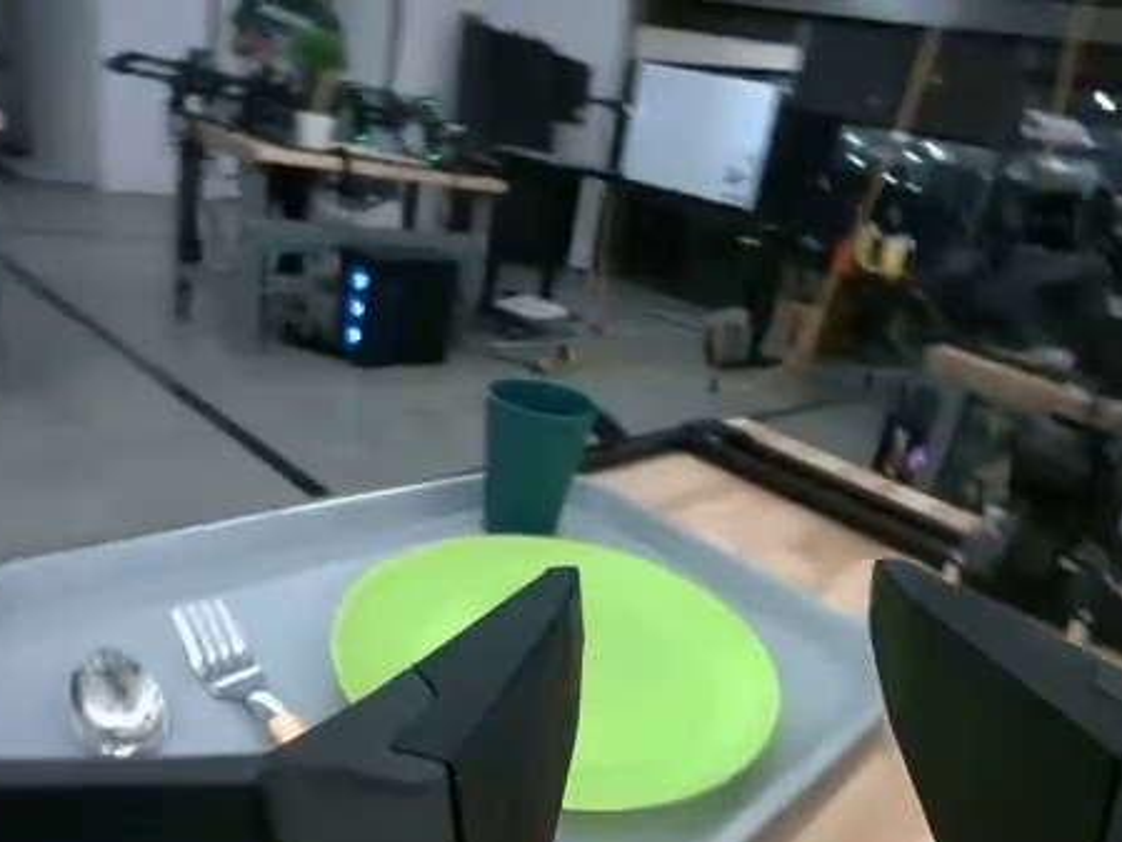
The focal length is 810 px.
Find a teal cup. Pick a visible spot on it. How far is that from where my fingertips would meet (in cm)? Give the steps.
Where the fingertips would meet: pixel (725, 599), depth ≈ 11.0 cm
Teal cup: pixel (538, 411), depth ≈ 61.7 cm
Ahead = object depth - fingertip depth = 61.7 - 11.0 = 50.7 cm
Right of the fingertips ≈ -9.5 cm
Down from the fingertips ≈ -5.5 cm
Total distance = sqrt(ahead^2 + right^2 + down^2) = sqrt(50.7^2 + (-9.5)^2 + (-5.5)^2) = 51.9 cm
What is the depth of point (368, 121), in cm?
411.4
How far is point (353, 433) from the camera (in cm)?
318.0
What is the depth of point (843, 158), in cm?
455.0
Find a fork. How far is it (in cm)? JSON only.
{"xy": [223, 663], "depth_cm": 42.7}
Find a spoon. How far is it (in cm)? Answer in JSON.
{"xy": [118, 698], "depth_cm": 37.7}
